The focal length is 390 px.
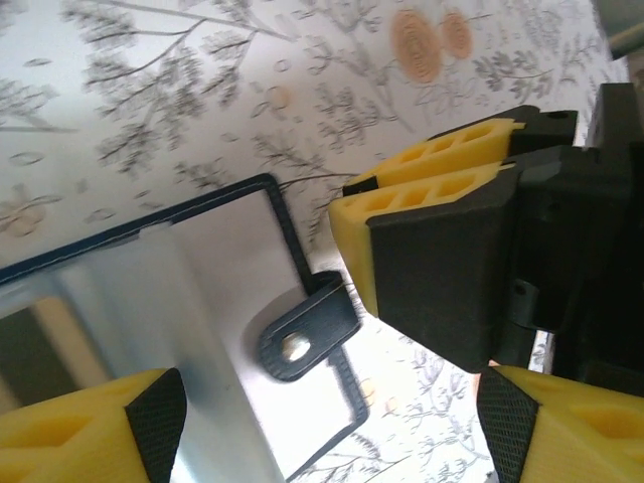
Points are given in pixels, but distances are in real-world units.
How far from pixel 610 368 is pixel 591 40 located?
1.294ft

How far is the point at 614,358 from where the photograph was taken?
3.06 inches

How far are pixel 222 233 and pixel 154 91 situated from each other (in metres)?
0.054

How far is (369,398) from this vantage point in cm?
18.1

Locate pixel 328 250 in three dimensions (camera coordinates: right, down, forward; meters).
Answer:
(0.001, 0.003, 0.169)

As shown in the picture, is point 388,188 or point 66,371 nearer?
point 66,371

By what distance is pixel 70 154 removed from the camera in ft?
0.373

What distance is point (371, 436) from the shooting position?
0.182m

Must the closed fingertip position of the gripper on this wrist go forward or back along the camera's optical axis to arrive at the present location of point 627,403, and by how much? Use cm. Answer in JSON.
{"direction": "back", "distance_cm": 2.4}

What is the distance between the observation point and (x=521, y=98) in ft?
0.900

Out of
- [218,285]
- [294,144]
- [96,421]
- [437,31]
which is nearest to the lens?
[96,421]

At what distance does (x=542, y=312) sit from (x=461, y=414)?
0.151 m

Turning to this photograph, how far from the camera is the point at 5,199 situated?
0.104 meters

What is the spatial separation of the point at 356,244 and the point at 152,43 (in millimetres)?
94

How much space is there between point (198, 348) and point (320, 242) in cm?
7.5

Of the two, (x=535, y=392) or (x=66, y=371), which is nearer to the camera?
(x=535, y=392)

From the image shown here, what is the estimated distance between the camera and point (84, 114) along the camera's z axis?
116 mm

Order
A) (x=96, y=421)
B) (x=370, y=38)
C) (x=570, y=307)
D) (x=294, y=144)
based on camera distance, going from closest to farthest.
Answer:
(x=96, y=421) < (x=570, y=307) < (x=294, y=144) < (x=370, y=38)

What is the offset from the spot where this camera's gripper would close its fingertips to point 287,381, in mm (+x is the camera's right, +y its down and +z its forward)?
(-14, 12, 35)

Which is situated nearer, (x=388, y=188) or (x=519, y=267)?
(x=519, y=267)

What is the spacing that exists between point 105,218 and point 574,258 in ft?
0.418

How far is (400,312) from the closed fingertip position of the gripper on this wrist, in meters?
0.035

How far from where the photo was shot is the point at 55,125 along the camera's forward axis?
0.111 metres

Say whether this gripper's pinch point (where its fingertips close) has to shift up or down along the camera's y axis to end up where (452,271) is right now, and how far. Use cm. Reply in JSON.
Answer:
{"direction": "up", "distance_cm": 2.7}

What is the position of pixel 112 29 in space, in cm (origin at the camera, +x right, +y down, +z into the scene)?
(-6.6, -6.6, 12.1)

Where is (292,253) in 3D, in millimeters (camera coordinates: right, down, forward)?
(-11, 4, 135)

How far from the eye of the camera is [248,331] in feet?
0.404
